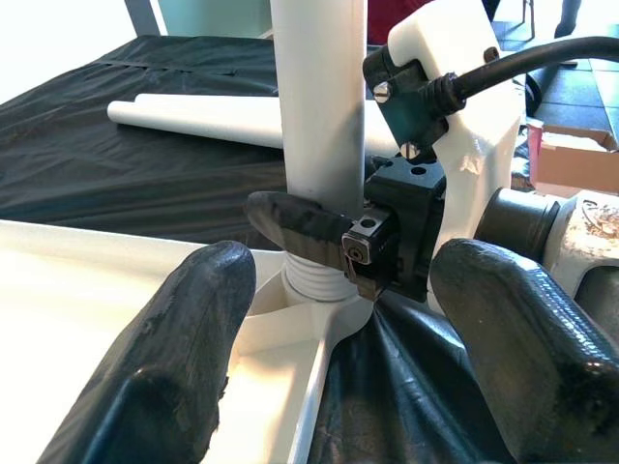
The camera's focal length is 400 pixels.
depth reading for point x=474, y=66:
122 mm.
depth reading for point x=59, y=65:
641 mm.
depth reading for point x=277, y=382:
175 mm.
